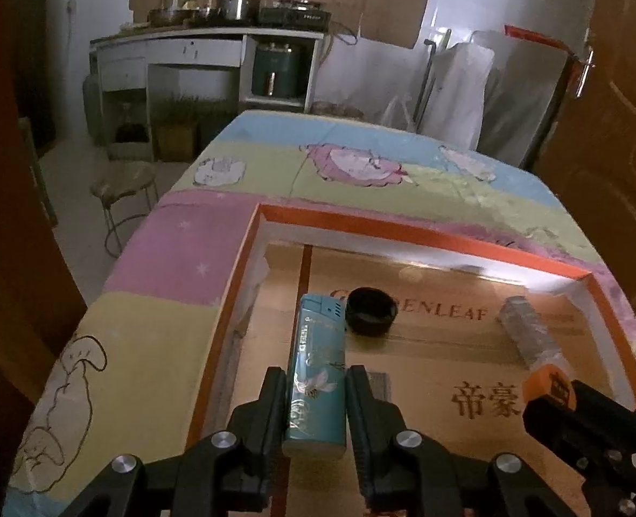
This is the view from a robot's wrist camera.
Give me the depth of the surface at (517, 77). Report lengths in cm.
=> Approx. 116.6 cm.
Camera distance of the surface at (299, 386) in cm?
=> Approx. 11.3 cm.
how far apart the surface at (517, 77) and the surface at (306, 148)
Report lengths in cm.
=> Approx. 142.0 cm.
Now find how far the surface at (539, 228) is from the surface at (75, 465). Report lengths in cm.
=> Approx. 48.3 cm.
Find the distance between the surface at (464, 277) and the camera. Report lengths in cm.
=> Approx. 23.9 cm.
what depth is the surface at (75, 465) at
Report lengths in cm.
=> Approx. 10.1 cm.
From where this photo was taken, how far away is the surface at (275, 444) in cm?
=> Approx. 8.2 cm.
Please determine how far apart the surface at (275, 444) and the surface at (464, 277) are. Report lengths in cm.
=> Approx. 20.5 cm.
